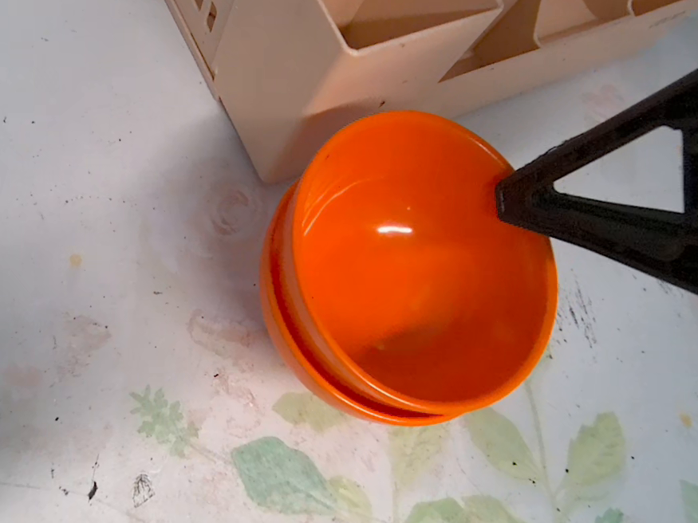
Operator: How far is the surface at x=128, y=214 from where the picture was taken? A rough figure will do.
Robot: About 25cm.
Operator: Work out how far the surface at x=504, y=310 is from the camera's viewpoint. A rough figure will do.
Robot: About 25cm.
Operator: What's the range from the camera to the surface at x=370, y=281? A rough figure will do.
Robot: About 26cm.
